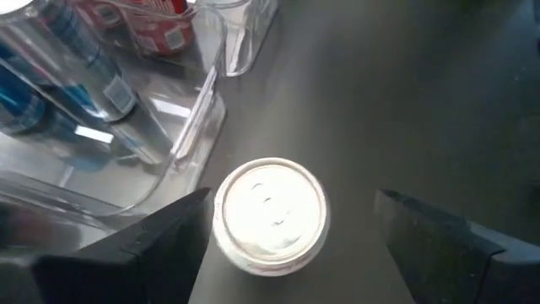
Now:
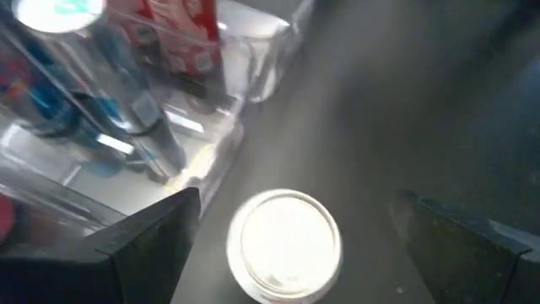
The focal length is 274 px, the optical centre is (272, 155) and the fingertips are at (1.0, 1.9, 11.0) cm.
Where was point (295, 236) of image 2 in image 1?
[280, 203]
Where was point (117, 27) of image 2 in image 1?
[72, 6]
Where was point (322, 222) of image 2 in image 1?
[305, 183]
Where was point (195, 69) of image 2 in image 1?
[167, 48]
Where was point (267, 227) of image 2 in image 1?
[251, 197]
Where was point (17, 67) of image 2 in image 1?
out of view
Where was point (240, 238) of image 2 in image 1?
[222, 211]
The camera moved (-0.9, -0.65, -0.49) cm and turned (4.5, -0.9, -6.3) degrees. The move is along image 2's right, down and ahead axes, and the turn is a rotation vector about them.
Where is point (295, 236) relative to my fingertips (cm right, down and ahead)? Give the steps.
In image 1: (280, 203)
Lens distortion: small
Without the rotation = (280, 203) rotated by (-4.5, 0.9, 6.3) degrees = (278, 226)
Parallax in x = 278 − 295 = -17 px
Pixels from centre = 278 − 272 = 6 px
Depth = (focal length × move right − pixels from centre × move ahead) / parallax = (274 × (-0.9) − 6 × (-0.49)) / (-17) = (-246.6 − (-2.94)) / (-17) = -243.66 / (-17) = 14.3 cm
Right of the camera = (x − centre x) × depth / focal length = (295 − 272) × 14.3 / 274 = 1.2 cm
Down from the camera = (y − centre y) × depth / focal length = (236 − 155) × 14.3 / 274 = 4.2 cm
From the fingertips = (right, down, depth) − fingertips = (1.2, 4.2, 14.3) − (1.0, 1.9, 11.0) = (0.2, 2.3, 3.3) cm
Between the fingers? no
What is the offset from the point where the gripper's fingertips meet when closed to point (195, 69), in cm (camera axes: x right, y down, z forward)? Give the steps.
In image 1: (167, 48)
Lens distortion: small
Without the rotation = (167, 48) rotated by (-4.5, 0.9, 6.3) degrees = (186, 62)
Parallax in x = 186 − 195 = -9 px, too small to triangulate
Depth by eye ≈ 31.8 cm
Right of the camera = (x − centre x) × depth / focal length = (195 − 272) × 31.8 / 274 = -8.9 cm
Down from the camera = (y − centre y) × depth / focal length = (69 − 155) × 31.8 / 274 = -10.0 cm
From the fingertips = (right, down, depth) − fingertips = (-8.9, -10.0, 31.8) − (1.0, 1.9, 11.0) = (-9.9, -11.9, 20.8) cm
Between the fingers? no
